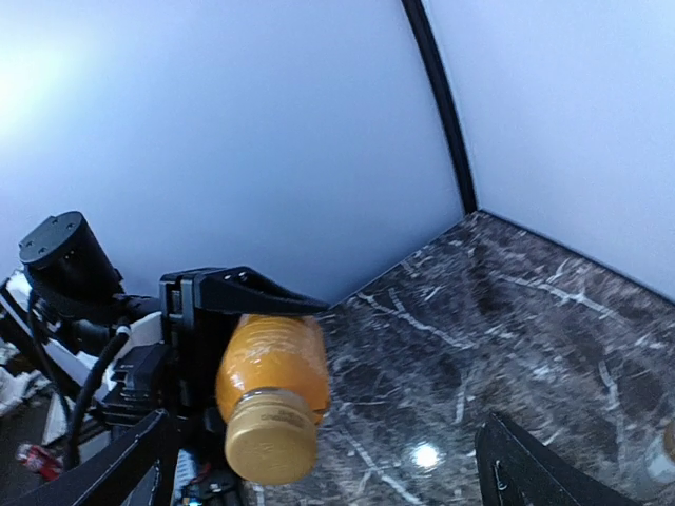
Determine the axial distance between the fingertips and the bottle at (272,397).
1.7 inches
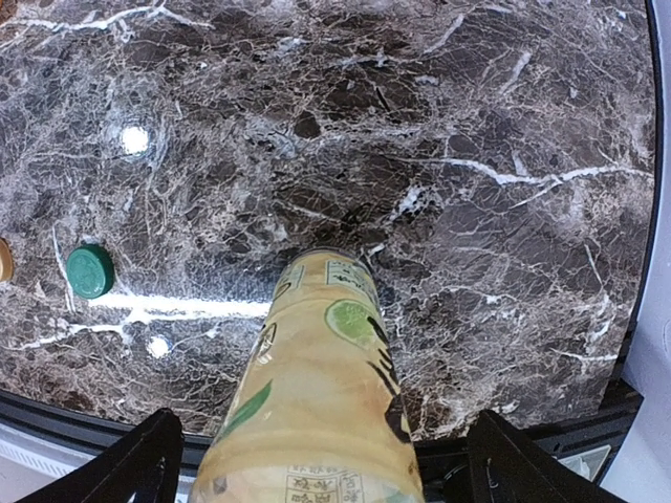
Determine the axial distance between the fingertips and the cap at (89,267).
5.1 inches
